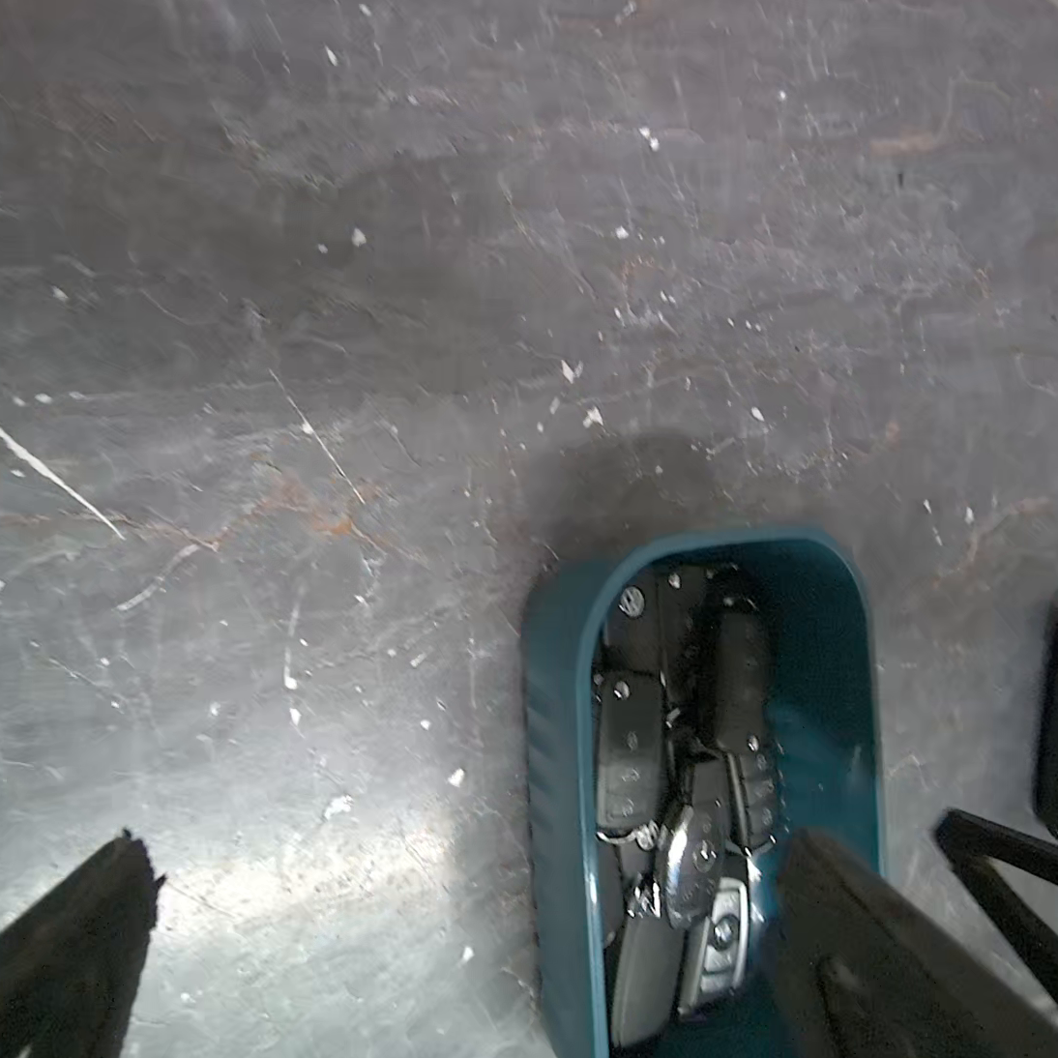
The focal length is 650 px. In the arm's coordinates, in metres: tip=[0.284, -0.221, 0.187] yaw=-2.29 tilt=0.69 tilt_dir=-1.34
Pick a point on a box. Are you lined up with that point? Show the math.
Box: at (553, 762)
Where the gripper would land if it went straight down: (271, 685)
Gap right in the image ≈ 0.104 m
Gap up in the image ≈ -0.030 m
Image right, in the arm's axes = (cos(yaw), sin(yaw)) = (cos(-2.29), sin(-2.29)) = (-0.659, -0.752)
Image up, in the arm's axes = (-sin(yaw), cos(yaw)) = (0.752, -0.659)
Move = gap right × image right + gap up × image up = 0.104 × (-0.659, -0.752) + (-0.030) × (0.752, -0.659) = (-0.091, -0.058) m
Target = tip + move = (0.284, -0.221) + (-0.091, -0.058) = (0.193, -0.279) m
Length of the move = √((-0.091)² + (-0.058)²) = 0.108 m
Lined up (within 0.02 m)? 0.108 ≥ 0.02, so no
